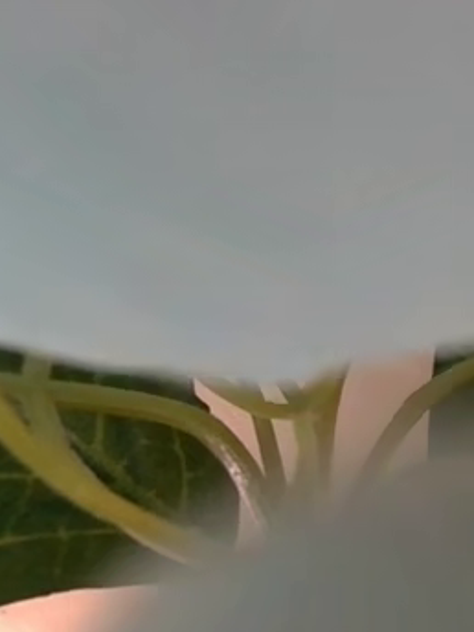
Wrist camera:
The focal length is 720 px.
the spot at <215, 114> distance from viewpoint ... 10.3 cm
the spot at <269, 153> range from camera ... 10.3 cm
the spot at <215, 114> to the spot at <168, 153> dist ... 0.8 cm
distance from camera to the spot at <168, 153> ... 10.4 cm
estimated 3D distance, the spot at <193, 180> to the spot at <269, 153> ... 1.1 cm
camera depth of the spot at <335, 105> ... 10.1 cm
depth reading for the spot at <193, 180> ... 10.5 cm
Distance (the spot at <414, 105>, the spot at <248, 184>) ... 2.5 cm
